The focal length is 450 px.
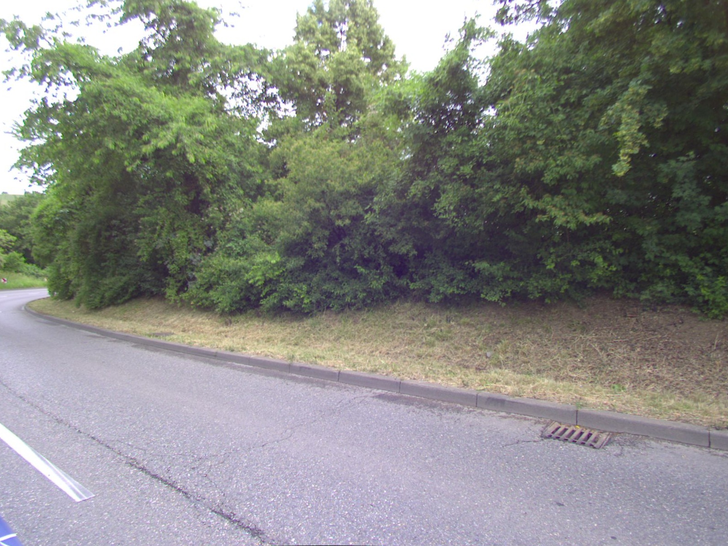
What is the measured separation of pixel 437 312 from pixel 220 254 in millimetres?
6681

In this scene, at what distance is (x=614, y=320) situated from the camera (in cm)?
672

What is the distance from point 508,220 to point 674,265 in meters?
2.22

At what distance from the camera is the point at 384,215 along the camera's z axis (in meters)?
8.72

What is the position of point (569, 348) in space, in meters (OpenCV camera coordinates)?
(2.81, 1.01, 6.49)

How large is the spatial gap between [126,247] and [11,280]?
47437mm

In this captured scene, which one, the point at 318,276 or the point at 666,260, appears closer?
the point at 666,260

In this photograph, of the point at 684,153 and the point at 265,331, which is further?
the point at 265,331

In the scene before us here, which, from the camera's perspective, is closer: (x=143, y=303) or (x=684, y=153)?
(x=684, y=153)

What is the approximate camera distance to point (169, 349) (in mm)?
9206

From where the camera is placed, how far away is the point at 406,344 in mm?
7785

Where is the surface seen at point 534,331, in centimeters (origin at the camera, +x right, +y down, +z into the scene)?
(253, 85, 702)

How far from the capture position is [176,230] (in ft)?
43.3

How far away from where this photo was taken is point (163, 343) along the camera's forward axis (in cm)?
948

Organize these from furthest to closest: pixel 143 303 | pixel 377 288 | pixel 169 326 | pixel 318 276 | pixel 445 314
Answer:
pixel 143 303 > pixel 169 326 > pixel 318 276 > pixel 377 288 > pixel 445 314

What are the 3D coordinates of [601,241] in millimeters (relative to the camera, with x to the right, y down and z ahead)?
(3297, -425, 6610)

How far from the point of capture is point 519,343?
6840mm

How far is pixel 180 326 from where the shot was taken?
1211cm

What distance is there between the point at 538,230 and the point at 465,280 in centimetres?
151

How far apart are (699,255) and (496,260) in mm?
2668

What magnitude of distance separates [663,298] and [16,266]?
229 ft

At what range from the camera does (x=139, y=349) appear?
31.0 feet

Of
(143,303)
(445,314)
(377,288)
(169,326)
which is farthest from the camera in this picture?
(143,303)
